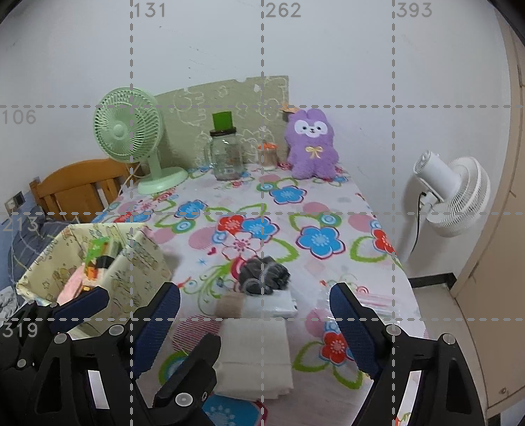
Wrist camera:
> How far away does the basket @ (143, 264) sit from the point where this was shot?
~23.0 cm
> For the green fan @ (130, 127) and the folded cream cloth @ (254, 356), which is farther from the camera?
the green fan
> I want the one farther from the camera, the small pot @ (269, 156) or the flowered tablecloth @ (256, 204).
the small pot
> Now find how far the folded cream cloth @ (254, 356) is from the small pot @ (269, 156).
~53.2 cm
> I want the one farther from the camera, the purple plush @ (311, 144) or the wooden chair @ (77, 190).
the wooden chair
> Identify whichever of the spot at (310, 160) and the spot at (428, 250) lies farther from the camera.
the spot at (428, 250)
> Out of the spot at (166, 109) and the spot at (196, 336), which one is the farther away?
the spot at (166, 109)
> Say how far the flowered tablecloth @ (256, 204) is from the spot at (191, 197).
~18.1 cm
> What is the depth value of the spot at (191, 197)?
~52.9 cm
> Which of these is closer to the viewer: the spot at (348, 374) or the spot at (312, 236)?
the spot at (348, 374)
